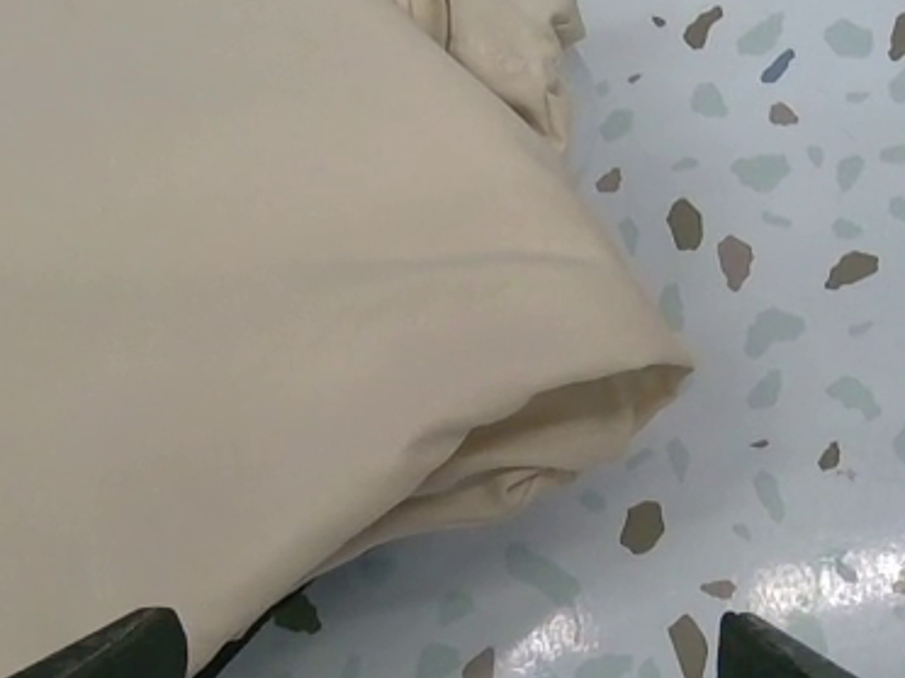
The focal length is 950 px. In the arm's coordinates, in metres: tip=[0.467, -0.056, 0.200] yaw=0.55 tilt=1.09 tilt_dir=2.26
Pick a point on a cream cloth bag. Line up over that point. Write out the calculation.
Cream cloth bag: at (139, 278)
Spot straight below the gripper: (606, 665)
Gap right in the image ~ -0.087 m
Gap up in the image ~ 0.084 m
Image right, in the arm's axes = (cos(yaw), sin(yaw)) = (cos(0.55), sin(0.55)) = (0.853, 0.523)
Image up, in the arm's axes = (-sin(yaw), cos(yaw)) = (-0.523, 0.853)
Move = gap right * image right + gap up * image up = -0.087 * (0.853, 0.523) + 0.084 * (-0.523, 0.853) = (-0.118, 0.026) m
Target = tip + move = (0.467, -0.056) + (-0.118, 0.026) = (0.349, -0.030) m
Distance to move = sqrt((-0.118)**2 + 0.026**2) = 0.121 m
Lined up already (within 0.02 m)? 0.121 >= 0.02, so no
